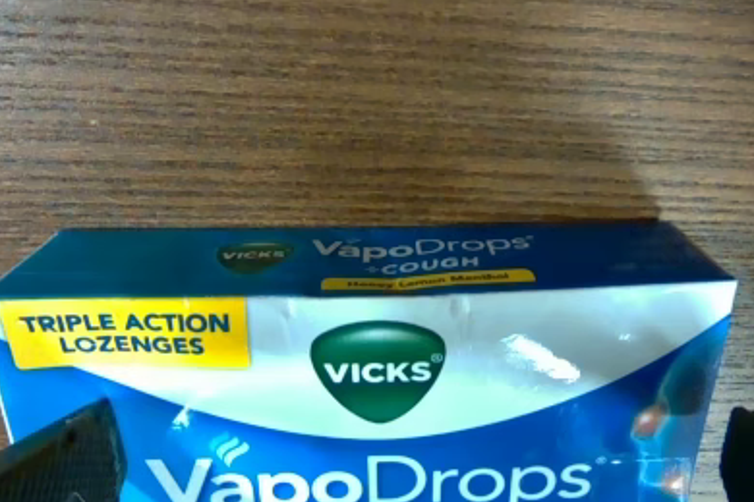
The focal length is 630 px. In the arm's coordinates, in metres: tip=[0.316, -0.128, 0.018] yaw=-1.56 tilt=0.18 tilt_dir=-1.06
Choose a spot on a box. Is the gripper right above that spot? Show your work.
Box: at (395, 390)
Going straight down, the gripper lands at: (435, 428)
Gap right in the image ≈ -0.006 m
Gap up in the image ≈ 0.007 m
Image right, in the arm's axes = (cos(yaw), sin(yaw)) = (cos(-1.56), sin(-1.56)) = (0.011, -1.000)
Image up, in the arm's axes = (-sin(yaw), cos(yaw)) = (1.000, 0.011)
Move = gap right × image right + gap up × image up = -0.006 × (0.011, -1.000) + 0.007 × (1.000, 0.011) = (0.007, 0.006) m
Target = tip + move = (0.316, -0.128) + (0.007, 0.006) = (0.323, -0.122) m
Distance to move = √(0.007² + 0.006²) = 0.009 m
Lined up (within 0.02 m)? 0.009 < 0.02, so yes
